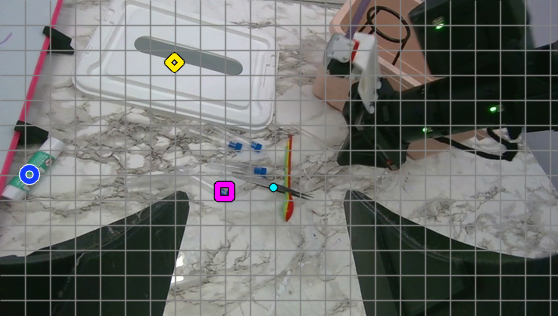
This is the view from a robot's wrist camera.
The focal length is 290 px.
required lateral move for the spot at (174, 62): left
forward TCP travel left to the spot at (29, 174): 116 mm
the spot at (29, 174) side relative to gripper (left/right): left
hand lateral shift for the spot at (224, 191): left 70 mm
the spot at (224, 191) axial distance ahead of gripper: 138 mm
